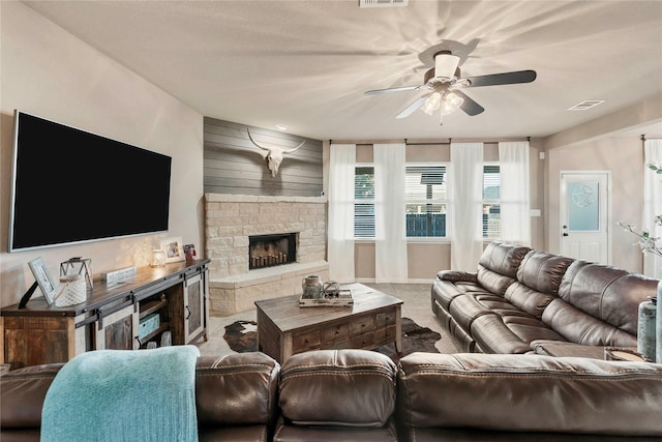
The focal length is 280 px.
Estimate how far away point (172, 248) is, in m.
2.949
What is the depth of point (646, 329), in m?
1.214
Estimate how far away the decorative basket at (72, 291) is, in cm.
163.7
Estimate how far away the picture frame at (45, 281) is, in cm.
161.1
